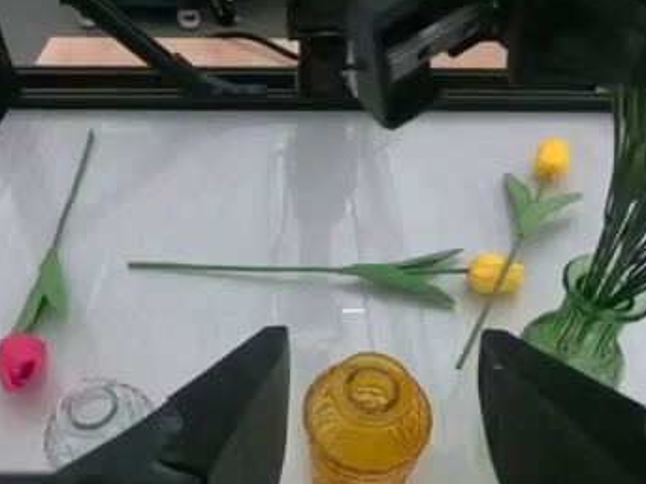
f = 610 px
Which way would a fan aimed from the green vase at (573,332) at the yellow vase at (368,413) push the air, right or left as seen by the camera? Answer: left
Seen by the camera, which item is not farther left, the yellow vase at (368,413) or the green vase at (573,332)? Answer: the green vase
